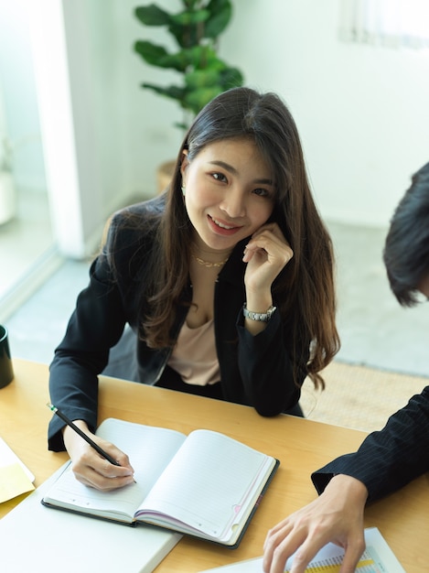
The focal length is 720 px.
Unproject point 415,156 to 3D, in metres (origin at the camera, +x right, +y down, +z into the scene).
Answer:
(0.98, -0.63, 3.50)

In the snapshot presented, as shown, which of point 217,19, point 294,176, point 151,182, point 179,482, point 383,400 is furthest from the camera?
point 151,182

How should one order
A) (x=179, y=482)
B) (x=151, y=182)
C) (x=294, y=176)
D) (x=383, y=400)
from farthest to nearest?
(x=151, y=182) → (x=383, y=400) → (x=294, y=176) → (x=179, y=482)

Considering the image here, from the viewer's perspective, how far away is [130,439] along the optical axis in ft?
4.14

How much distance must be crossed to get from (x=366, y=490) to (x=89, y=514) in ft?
1.42

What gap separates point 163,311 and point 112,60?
7.66ft

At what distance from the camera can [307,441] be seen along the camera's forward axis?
1.29 metres

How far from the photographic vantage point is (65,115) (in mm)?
2941

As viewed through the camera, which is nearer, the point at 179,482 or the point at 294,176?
the point at 179,482

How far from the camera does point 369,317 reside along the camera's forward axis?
3020 mm

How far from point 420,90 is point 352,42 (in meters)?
0.38

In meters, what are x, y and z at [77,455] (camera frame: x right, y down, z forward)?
(-0.23, 0.28, 1.18)

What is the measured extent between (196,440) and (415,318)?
2016 millimetres

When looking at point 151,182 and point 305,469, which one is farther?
point 151,182

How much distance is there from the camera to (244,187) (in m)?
1.33

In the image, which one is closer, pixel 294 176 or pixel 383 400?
pixel 294 176

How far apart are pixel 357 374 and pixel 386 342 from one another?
10.7 inches

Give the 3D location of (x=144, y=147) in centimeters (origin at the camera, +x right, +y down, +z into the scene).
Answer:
(-37, -74, 380)

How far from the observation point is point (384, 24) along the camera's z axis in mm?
3232

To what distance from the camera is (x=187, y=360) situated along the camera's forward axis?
64.9 inches

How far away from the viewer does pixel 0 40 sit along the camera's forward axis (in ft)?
9.11

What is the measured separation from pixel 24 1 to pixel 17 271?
1.10 metres

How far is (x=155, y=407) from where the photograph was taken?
1.36 m
